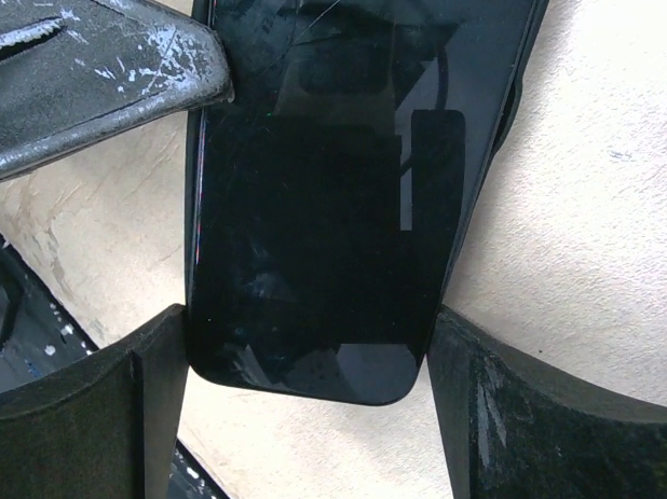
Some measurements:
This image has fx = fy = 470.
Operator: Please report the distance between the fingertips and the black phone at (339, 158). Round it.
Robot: around 5 cm
